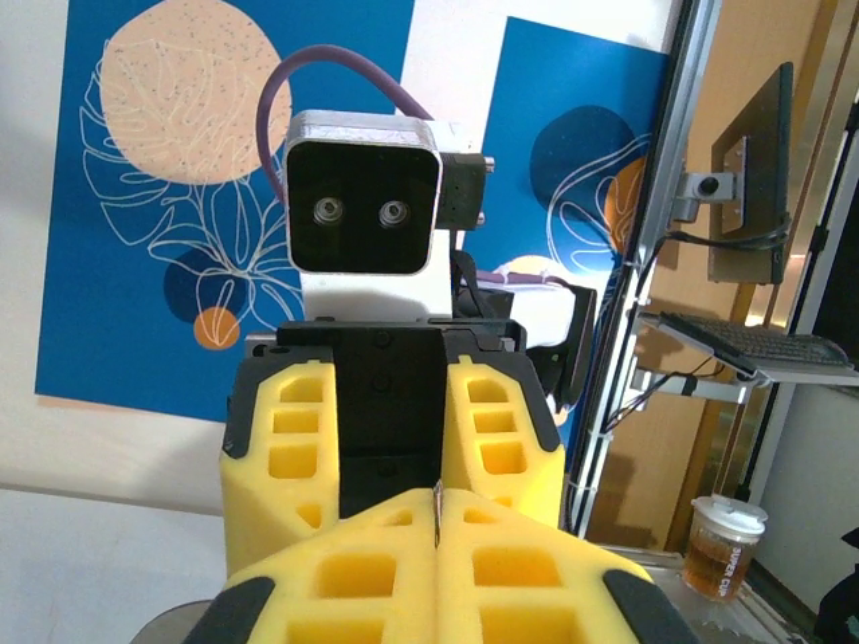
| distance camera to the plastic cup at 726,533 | 739 mm |
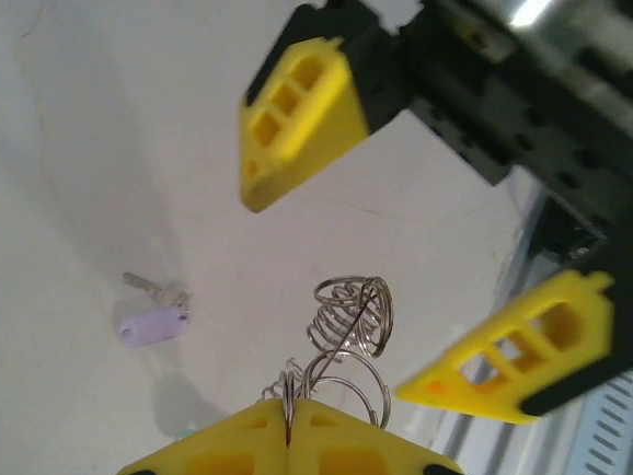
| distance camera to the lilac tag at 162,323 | 306 mm |
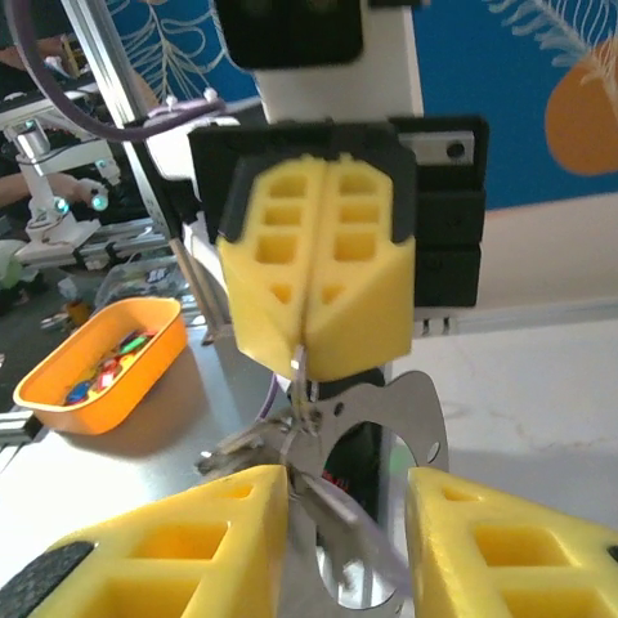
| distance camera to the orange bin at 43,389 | 719 mm |
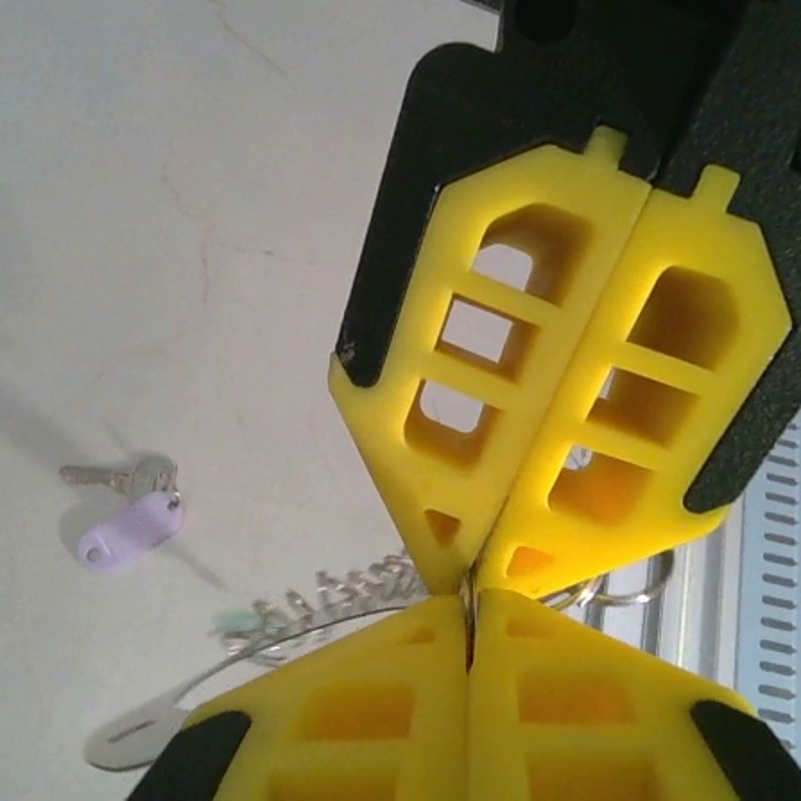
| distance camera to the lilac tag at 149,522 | 327 mm |
